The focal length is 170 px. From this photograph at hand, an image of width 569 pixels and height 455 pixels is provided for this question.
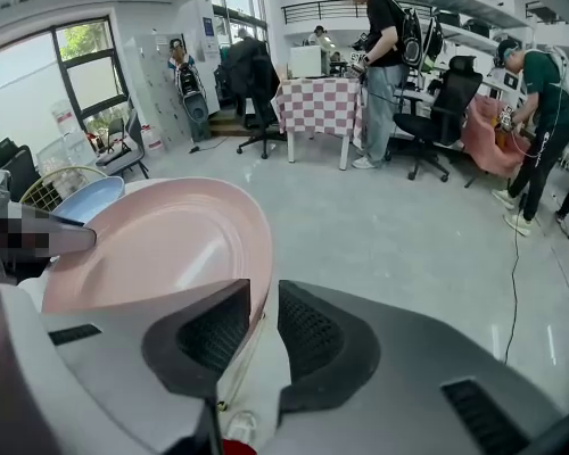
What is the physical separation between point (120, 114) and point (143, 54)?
3.792 ft

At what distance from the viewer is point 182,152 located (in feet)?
6.862

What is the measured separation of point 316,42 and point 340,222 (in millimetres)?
4209

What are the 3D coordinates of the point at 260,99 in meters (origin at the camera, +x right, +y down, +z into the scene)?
(-0.204, -1.187, 1.333)

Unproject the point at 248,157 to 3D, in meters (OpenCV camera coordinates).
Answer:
(-0.391, -0.773, 1.783)

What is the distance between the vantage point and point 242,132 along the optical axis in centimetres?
224.3

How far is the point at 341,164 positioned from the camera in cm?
145.5

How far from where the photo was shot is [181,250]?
6.26 inches

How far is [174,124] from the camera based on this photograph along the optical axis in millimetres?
2144

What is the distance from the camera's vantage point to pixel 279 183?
1.420 metres

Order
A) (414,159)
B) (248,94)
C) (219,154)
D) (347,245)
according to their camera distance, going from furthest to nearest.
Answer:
1. (219,154)
2. (414,159)
3. (248,94)
4. (347,245)

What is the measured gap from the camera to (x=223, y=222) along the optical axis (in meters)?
0.165

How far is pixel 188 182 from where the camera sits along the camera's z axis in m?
0.179

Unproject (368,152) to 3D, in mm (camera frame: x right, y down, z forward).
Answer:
(782, -653, 1434)

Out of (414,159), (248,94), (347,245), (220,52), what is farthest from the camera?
(220,52)

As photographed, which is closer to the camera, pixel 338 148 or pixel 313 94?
pixel 313 94

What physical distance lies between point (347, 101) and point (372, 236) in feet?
3.145

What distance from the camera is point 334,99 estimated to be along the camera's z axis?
3.511 ft

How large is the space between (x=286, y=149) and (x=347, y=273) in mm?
1516

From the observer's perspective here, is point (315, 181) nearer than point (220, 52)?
Yes

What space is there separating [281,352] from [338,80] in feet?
5.418

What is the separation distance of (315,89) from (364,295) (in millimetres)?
1389

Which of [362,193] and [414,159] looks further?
[414,159]
